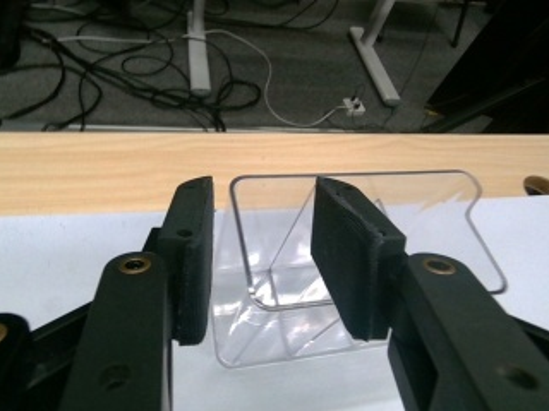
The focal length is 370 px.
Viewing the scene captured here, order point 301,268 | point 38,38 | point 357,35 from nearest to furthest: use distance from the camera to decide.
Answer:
point 301,268 < point 38,38 < point 357,35

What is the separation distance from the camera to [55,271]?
0.22 metres

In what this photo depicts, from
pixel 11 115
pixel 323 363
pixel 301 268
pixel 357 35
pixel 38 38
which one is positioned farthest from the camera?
pixel 357 35

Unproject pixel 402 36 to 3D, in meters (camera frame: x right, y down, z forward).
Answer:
(0.600, -0.802, 1.824)

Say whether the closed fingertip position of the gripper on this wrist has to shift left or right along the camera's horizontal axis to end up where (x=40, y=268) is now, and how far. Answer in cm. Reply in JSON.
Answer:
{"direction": "left", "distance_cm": 14.3}

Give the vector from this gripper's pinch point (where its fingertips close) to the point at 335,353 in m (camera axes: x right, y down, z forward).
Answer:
(0.038, 0.084, 0.120)

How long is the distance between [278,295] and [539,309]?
197 millimetres

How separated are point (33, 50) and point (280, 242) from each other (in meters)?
1.40

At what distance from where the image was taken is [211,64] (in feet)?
4.56

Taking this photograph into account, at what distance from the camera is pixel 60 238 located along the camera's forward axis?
229mm

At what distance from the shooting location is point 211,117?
1.24 m

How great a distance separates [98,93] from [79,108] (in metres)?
0.09

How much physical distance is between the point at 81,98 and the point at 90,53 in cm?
25.2

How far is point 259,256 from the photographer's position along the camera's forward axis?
0.842 ft

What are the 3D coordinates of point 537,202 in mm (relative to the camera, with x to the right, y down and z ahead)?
(236, -2, 358)

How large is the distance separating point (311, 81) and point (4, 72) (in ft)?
3.54

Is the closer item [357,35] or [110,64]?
[110,64]

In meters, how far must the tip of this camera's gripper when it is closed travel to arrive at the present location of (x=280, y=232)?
0.15

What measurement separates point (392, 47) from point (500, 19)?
62.7 cm

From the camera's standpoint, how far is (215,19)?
62.35 inches

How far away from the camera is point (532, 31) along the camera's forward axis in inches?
43.71

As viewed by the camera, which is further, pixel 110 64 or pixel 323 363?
pixel 110 64

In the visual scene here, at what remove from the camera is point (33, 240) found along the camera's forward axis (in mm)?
224

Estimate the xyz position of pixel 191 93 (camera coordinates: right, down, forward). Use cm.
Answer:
(-29.1, -39.0, 127.1)

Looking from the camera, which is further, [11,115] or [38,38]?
[38,38]

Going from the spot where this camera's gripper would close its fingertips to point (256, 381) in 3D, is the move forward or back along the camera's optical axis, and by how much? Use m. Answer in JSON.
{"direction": "forward", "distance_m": 0.099}

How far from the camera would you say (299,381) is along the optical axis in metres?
0.22
